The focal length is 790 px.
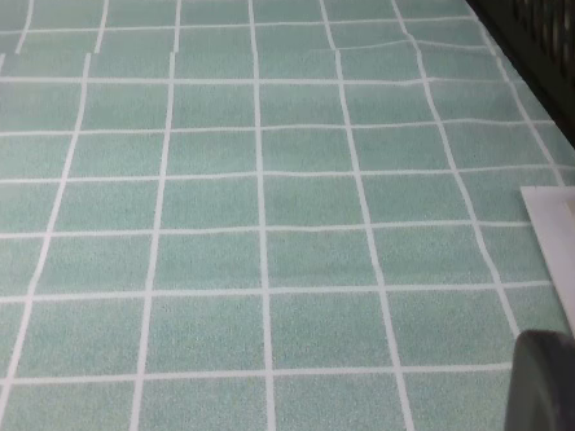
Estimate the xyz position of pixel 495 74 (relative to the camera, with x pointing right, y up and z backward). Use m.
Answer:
(0.120, 0.082, -0.458)

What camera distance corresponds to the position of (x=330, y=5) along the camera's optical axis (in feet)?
1.726

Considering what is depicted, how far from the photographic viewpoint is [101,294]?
0.331 meters

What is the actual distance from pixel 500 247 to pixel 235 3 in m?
0.270

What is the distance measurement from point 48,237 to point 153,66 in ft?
0.474

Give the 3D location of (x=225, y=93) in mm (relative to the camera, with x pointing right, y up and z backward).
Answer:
(-35, 69, -441)

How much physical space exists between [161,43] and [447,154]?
0.200m

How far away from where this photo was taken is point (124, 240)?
1.165 ft

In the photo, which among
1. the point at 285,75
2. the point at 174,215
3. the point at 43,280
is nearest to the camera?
the point at 43,280

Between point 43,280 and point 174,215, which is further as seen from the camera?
point 174,215

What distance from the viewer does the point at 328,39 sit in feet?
1.619

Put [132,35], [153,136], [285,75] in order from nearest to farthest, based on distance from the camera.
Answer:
[153,136], [285,75], [132,35]

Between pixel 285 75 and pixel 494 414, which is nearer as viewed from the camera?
pixel 494 414

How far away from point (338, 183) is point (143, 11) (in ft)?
0.713

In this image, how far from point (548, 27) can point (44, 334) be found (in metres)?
0.296

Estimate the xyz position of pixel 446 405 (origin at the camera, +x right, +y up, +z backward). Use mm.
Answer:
(58, -69, -292)

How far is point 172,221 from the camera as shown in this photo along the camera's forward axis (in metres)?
0.364

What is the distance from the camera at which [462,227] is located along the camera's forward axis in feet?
1.187

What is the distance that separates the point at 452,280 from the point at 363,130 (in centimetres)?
11.2

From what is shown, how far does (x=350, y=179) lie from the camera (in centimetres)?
38.7

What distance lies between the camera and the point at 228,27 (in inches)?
19.88

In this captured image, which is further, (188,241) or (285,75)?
(285,75)

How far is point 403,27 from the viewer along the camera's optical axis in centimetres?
50.3
